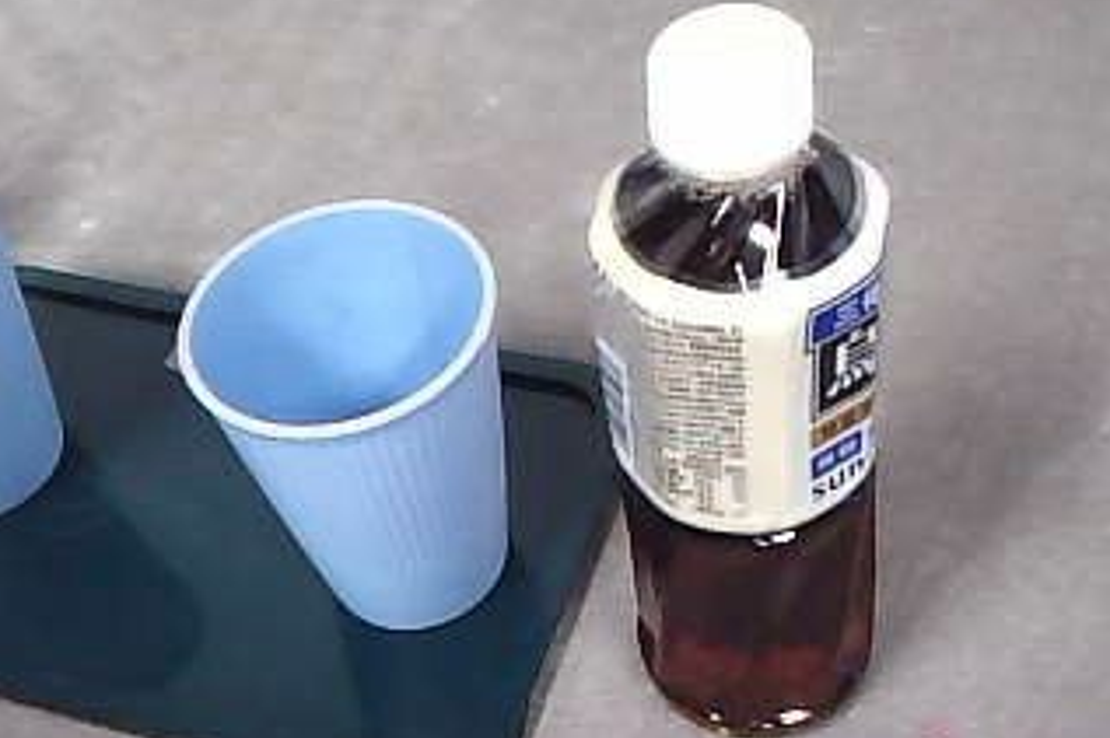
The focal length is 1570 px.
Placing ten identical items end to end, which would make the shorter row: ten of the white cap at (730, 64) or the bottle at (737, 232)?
the white cap
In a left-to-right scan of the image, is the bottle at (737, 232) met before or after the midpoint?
after
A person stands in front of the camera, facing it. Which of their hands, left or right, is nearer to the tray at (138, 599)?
right
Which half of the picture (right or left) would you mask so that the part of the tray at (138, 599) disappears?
left
